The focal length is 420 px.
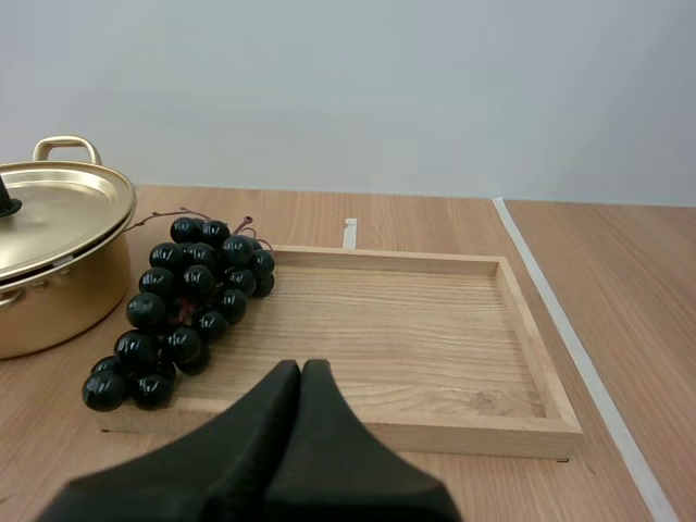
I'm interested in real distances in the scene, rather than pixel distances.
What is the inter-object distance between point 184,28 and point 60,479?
0.37 meters

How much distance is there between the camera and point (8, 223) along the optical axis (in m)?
0.27

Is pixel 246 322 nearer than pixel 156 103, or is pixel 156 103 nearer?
pixel 246 322

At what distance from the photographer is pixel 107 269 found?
284 millimetres

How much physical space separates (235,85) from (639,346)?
413 mm

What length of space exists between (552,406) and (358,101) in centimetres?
32.3

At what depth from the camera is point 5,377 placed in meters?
0.26

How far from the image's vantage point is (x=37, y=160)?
0.34 m

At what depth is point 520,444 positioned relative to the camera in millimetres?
220

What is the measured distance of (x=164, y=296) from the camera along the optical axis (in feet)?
0.78

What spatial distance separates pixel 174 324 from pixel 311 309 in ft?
0.33

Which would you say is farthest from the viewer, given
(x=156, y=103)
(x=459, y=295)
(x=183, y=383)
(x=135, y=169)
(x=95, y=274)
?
(x=135, y=169)

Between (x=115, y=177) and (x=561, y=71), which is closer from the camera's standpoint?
(x=115, y=177)

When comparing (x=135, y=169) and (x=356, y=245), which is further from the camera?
(x=135, y=169)

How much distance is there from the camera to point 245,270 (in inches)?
11.01

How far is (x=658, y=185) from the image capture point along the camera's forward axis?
460 mm

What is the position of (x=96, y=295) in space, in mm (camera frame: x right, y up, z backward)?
(-173, -20, -284)

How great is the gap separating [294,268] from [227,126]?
7.58 inches

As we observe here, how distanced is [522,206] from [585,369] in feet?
0.77

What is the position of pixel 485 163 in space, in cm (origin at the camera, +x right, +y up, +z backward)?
(14.5, 10.9, -45.3)

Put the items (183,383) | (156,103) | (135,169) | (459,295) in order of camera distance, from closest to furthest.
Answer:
(183,383), (459,295), (156,103), (135,169)

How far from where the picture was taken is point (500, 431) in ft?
0.71

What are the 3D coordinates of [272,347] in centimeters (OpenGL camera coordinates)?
(-5.1, -5.4, -27.6)
